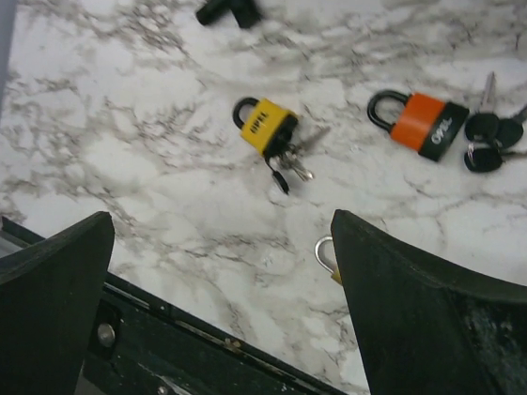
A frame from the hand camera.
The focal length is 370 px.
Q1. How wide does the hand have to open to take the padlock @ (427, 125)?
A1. ~0.040m

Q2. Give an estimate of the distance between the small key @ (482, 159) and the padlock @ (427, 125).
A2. ~0.047m

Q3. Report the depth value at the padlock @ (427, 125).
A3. ~0.279m

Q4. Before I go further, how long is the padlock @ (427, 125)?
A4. ~0.072m

